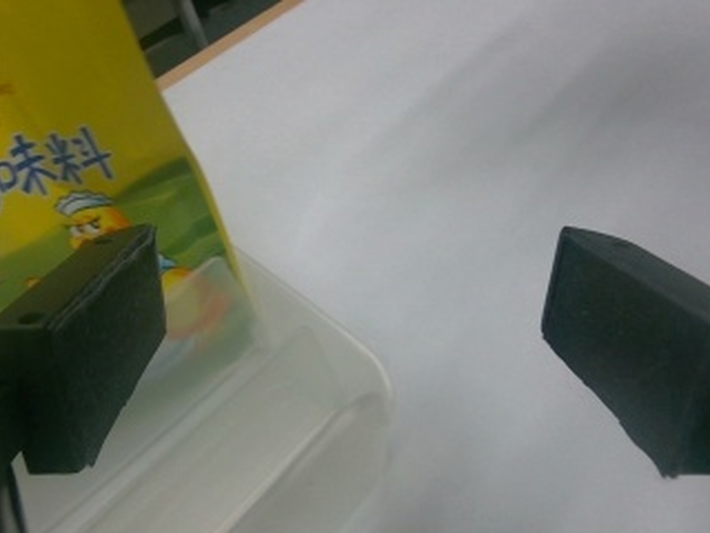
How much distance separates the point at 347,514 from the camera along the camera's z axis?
0.17 m

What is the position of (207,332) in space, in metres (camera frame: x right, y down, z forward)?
(-0.061, 0.027, 0.193)

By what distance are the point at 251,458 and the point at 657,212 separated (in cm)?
22.3

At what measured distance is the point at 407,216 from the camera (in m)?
0.27

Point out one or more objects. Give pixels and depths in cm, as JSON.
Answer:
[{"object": "pouch", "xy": [18, 143], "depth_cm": 13.9}]

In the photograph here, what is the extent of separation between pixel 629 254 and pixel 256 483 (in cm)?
15.8

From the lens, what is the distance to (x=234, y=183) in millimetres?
315

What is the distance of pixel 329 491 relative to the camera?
181 millimetres

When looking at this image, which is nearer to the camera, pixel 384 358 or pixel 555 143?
pixel 384 358

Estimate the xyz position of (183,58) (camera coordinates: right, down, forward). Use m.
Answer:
(-0.672, -0.810, 1.830)

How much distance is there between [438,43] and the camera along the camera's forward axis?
1.292 ft

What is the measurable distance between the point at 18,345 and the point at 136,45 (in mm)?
93

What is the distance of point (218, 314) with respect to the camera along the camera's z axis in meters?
0.19

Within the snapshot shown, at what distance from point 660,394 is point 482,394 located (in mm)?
127

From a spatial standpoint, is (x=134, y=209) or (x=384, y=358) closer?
(x=134, y=209)

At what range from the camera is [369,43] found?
41.5 cm

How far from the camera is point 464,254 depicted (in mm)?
246

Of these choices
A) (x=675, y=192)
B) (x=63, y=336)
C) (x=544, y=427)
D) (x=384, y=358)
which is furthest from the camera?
(x=675, y=192)
